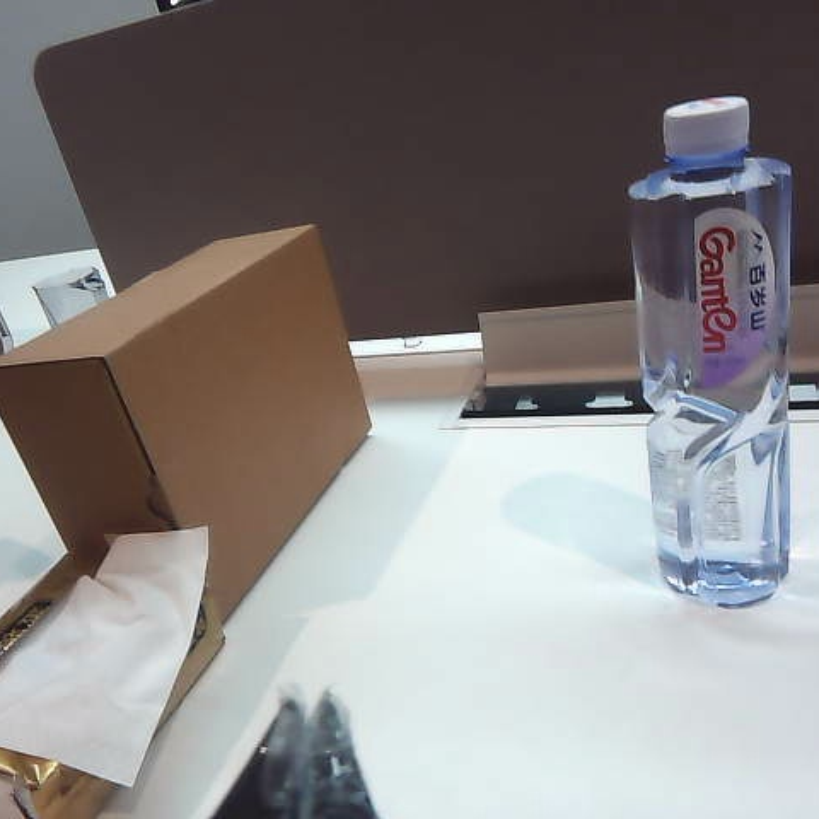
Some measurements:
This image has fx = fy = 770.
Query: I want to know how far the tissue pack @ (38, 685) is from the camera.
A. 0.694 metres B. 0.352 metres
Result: B.
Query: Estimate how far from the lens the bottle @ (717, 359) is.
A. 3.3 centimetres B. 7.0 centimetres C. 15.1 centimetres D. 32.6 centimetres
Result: D.
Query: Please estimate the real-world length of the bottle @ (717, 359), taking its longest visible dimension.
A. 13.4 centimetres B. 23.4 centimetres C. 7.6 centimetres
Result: B.
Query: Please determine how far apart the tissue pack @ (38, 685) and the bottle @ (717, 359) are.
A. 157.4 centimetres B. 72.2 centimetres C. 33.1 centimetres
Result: C.
